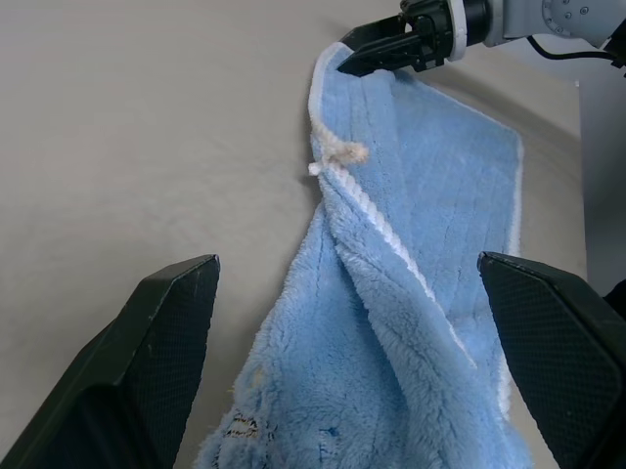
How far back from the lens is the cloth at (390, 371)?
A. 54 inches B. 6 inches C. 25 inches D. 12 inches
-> B
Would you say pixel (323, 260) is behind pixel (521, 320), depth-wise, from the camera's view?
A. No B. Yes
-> B
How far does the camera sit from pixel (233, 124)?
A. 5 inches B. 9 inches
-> B
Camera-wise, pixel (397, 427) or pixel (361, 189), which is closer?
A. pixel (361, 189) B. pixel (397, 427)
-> B
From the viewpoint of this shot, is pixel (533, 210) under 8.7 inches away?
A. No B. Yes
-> A
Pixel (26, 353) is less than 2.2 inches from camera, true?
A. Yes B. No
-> B
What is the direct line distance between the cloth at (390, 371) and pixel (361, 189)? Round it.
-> 3 inches
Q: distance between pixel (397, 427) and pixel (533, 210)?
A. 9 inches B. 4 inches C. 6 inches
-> A
